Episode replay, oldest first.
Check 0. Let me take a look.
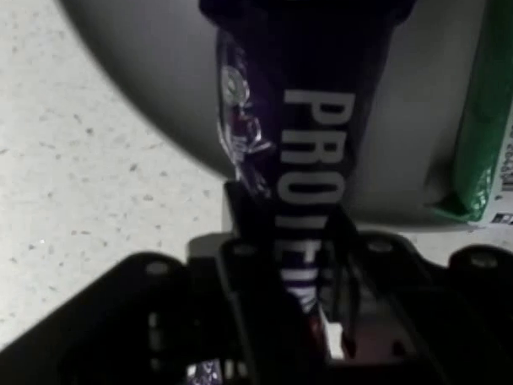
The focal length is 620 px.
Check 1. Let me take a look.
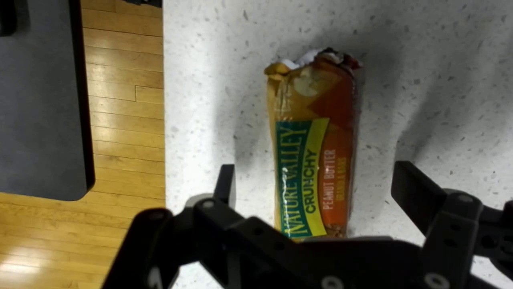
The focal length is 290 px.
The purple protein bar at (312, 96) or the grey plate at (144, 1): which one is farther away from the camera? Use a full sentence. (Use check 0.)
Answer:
Checking the purple protein bar at (312, 96) against the grey plate at (144, 1), the farther from the camera turns out to be the grey plate.
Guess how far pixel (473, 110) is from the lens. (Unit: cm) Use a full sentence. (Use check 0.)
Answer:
The depth of pixel (473, 110) is 20.2 cm.
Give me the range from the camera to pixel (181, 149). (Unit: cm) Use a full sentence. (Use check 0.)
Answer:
Seen from the camera, pixel (181, 149) lies at a depth of 19.2 cm.
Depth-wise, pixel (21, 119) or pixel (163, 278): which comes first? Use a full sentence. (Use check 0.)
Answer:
From the camera's viewpoint, the closer of pixel (21, 119) and pixel (163, 278) is pixel (163, 278).
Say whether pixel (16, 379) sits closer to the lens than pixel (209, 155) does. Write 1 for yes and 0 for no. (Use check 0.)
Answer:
1
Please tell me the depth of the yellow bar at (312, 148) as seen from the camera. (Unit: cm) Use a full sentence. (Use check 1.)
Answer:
The range from the camera to the yellow bar at (312, 148) is 14.0 cm.
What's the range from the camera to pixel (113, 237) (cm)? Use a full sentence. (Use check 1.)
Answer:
The camera sees pixel (113, 237) at a depth of 135.5 cm.
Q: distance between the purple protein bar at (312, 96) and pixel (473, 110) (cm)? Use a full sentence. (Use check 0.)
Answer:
Measured point to point, the purple protein bar at (312, 96) and pixel (473, 110) are 8.8 cm apart.
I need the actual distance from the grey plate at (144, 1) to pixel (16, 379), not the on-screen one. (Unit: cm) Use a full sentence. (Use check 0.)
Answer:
The estimated distance from pixel (16, 379) to the grey plate at (144, 1) is 12.6 cm.
